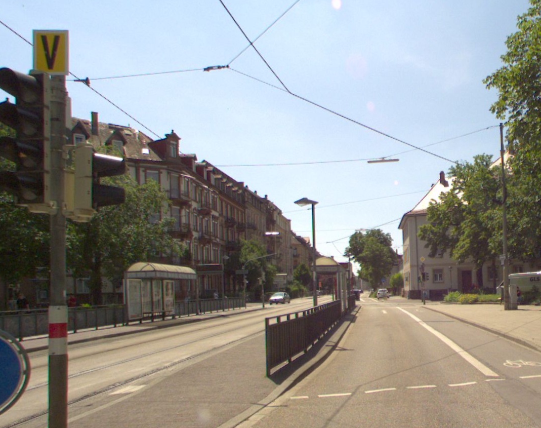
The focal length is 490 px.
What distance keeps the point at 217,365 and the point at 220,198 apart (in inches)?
2692

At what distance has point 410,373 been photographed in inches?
332

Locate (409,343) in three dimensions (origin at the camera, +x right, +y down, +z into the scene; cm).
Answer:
(370, 344, 1277)

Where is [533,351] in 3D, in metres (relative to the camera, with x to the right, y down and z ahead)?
(6.05, 3.11, 10.13)

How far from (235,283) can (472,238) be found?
168 feet

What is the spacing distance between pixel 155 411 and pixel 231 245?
71.7 meters

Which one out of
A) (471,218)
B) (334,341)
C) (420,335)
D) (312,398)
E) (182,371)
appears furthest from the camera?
(471,218)

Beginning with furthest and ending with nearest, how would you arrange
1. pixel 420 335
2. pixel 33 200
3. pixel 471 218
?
pixel 471 218, pixel 33 200, pixel 420 335

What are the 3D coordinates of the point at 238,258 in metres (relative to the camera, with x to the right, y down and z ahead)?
(-3.95, 6.36, 74.69)

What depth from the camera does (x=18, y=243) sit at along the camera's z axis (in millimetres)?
35524

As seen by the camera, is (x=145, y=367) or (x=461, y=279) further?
(x=461, y=279)

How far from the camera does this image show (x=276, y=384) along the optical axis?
7799 mm

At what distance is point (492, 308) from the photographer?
25.4 meters

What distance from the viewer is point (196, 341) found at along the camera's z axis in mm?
16170

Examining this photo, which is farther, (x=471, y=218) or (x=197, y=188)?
(x=197, y=188)

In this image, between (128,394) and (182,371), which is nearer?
(128,394)

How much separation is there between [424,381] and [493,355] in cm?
337

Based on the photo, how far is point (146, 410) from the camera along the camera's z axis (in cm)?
659

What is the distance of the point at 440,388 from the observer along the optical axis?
22.9ft

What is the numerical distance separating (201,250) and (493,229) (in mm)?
41546

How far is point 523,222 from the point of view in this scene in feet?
81.6

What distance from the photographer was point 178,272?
27732 mm

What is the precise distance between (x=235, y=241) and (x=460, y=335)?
63181 mm
